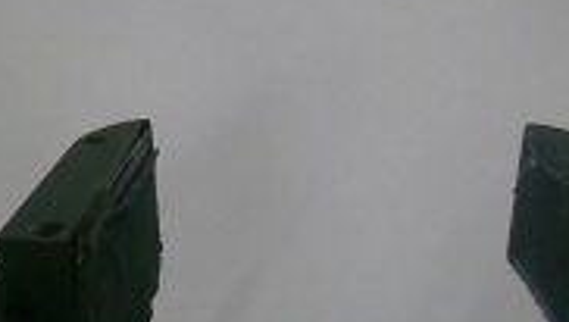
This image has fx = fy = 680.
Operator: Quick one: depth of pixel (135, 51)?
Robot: I'd say 0.193 meters.
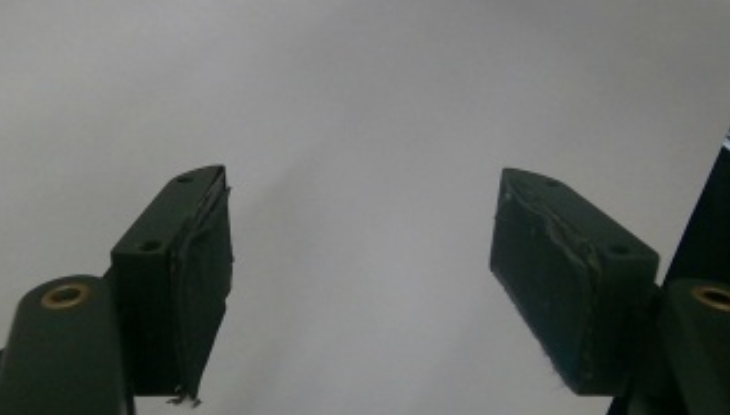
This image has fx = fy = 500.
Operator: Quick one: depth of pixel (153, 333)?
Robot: I'd say 0.074 meters.
